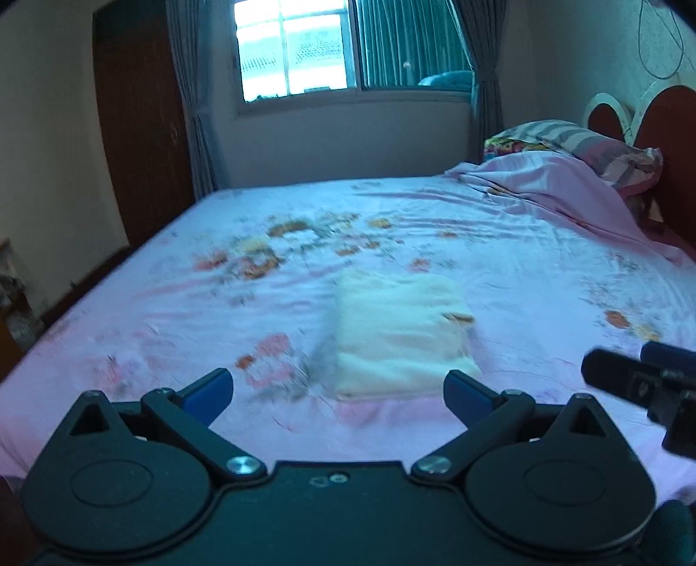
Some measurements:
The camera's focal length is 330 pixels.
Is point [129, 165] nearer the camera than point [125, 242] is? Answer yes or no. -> yes
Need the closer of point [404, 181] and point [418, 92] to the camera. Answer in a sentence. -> Comparing how far point [404, 181] and point [418, 92] are from the camera, the nearer is point [404, 181].
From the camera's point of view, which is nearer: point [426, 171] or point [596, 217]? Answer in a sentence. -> Depth-wise, of point [426, 171] and point [596, 217], the nearer is point [596, 217].
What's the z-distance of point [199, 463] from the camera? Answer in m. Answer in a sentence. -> The picture puts point [199, 463] at a depth of 0.06 m.
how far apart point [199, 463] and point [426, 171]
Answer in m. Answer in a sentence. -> distance from point [199, 463] to point [426, 171] is roughly 2.21 m
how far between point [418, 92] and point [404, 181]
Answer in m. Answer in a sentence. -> The Euclidean distance from point [418, 92] to point [404, 181] measures 1.00 m.
